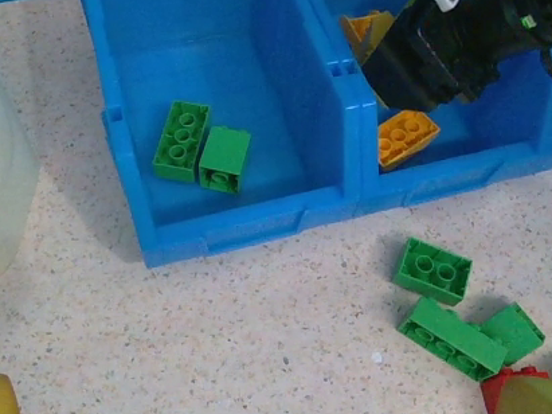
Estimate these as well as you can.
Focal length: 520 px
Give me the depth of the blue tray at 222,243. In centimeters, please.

36.3 cm

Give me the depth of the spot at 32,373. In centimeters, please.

34.0 cm

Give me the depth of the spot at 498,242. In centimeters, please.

41.8 cm

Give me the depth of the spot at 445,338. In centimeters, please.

34.5 cm

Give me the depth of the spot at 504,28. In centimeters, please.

29.3 cm

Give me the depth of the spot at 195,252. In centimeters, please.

35.6 cm

